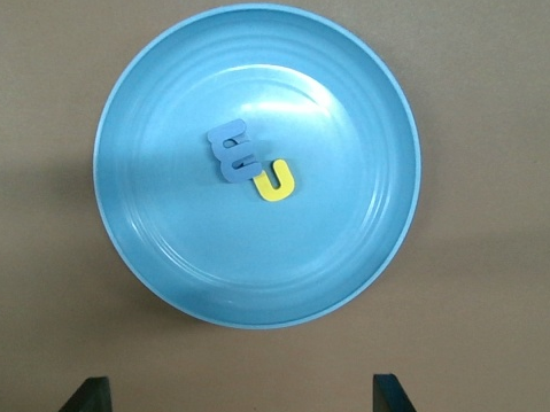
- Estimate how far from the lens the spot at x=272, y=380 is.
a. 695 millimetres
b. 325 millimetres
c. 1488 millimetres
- b
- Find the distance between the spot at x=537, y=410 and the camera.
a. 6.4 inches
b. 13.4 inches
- b
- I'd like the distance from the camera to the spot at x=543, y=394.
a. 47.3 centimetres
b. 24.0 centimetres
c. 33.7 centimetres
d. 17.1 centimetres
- c
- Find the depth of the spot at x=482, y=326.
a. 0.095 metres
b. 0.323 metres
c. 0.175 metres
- b
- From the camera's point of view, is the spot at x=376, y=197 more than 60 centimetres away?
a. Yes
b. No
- b
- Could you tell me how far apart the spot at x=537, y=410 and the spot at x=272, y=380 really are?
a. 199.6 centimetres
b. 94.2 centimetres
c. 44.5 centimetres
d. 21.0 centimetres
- d
